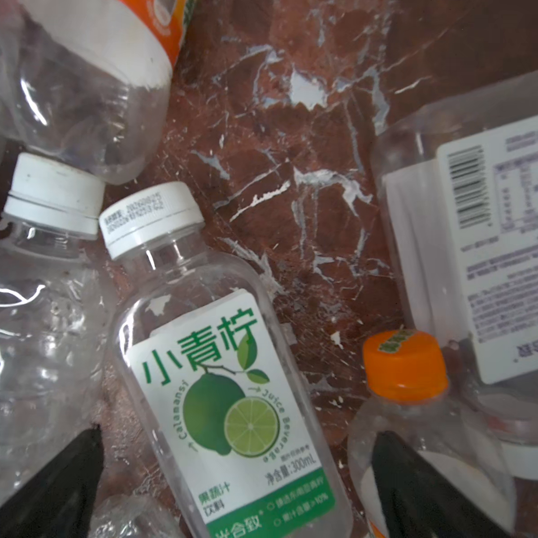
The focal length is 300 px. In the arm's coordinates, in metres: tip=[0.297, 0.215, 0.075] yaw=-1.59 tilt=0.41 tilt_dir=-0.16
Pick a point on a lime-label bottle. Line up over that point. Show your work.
Lime-label bottle: at (224, 373)
Where the gripper would land: (226, 404)
Offset right in the image ≈ -0.001 m
Offset up in the image ≈ 0.012 m
Image right, in the arm's axes = (cos(yaw), sin(yaw)) = (cos(-1.59), sin(-1.59)) = (-0.019, -1.000)
Image up, in the arm's axes = (-sin(yaw), cos(yaw)) = (1.000, -0.019)
Move = offset right * image right + offset up * image up = -0.001 * (-0.019, -1.000) + 0.012 * (1.000, -0.019) = (0.012, 0.001) m
Goal = tip + move = (0.297, 0.215) + (0.012, 0.001) = (0.309, 0.216) m
Length of the move = sqrt(0.012^2 + 0.001^2) = 0.012 m
Lined up to begin with (within 0.02 m)? 0.012 < 0.02, so yes
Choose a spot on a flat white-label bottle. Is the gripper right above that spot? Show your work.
Flat white-label bottle: at (489, 242)
Where the gripper would land: (226, 404)
Offset right in the image ≈ 0.105 m
Offset up in the image ≈ 0.059 m
Image right, in the arm's axes = (cos(yaw), sin(yaw)) = (cos(-1.59), sin(-1.59)) = (-0.019, -1.000)
Image up, in the arm's axes = (-sin(yaw), cos(yaw)) = (1.000, -0.019)
Move = offset right * image right + offset up * image up = 0.105 * (-0.019, -1.000) + 0.059 * (1.000, -0.019) = (0.057, -0.106) m
Goal = tip + move = (0.297, 0.215) + (0.057, -0.106) = (0.354, 0.109) m
Length of the move = sqrt(0.057^2 + (-0.106)^2) = 0.120 m
Lined up (within 0.02 m)? 0.120 >= 0.02, so no
